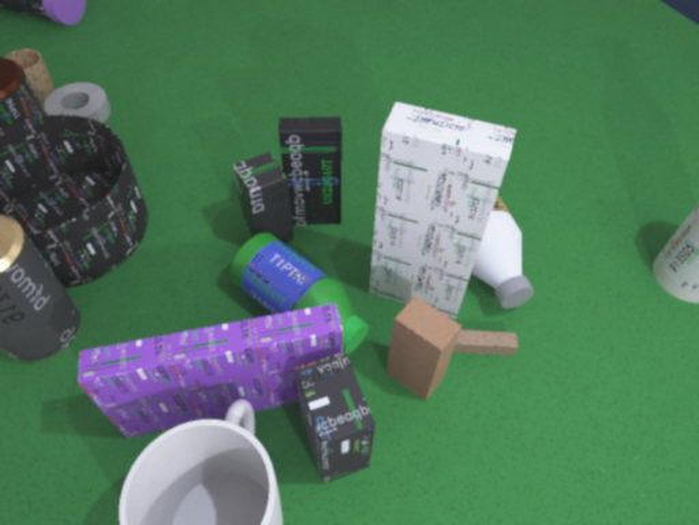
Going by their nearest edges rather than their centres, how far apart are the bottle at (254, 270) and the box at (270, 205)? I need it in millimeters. 10
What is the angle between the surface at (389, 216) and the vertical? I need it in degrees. 0
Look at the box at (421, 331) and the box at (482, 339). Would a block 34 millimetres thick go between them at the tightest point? No.
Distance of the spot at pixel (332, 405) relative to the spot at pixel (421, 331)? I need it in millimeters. 83
